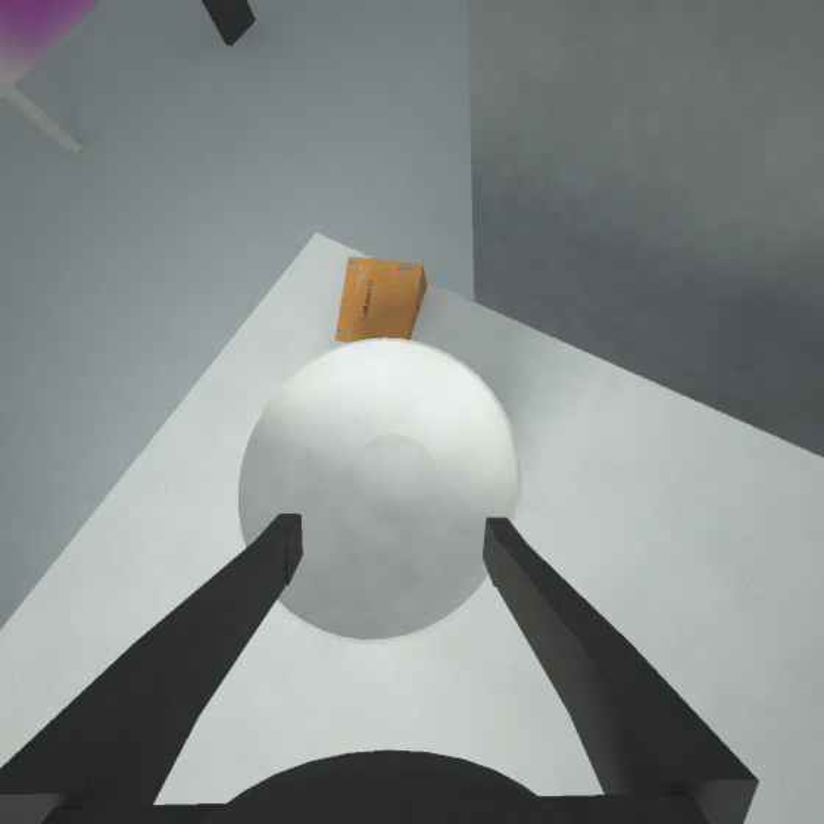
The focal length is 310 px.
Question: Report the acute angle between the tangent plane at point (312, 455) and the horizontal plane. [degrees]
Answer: 33

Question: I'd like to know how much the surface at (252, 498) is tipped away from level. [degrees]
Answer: 80

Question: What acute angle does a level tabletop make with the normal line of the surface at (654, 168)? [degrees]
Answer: 0

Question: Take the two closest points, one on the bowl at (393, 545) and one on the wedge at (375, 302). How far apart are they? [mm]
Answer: 41

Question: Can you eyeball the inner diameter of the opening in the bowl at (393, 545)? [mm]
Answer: 182

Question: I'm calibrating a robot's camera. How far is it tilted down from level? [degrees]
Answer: 70

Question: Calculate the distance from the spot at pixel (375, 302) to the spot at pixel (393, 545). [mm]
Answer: 210

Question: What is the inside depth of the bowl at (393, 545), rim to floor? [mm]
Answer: 60

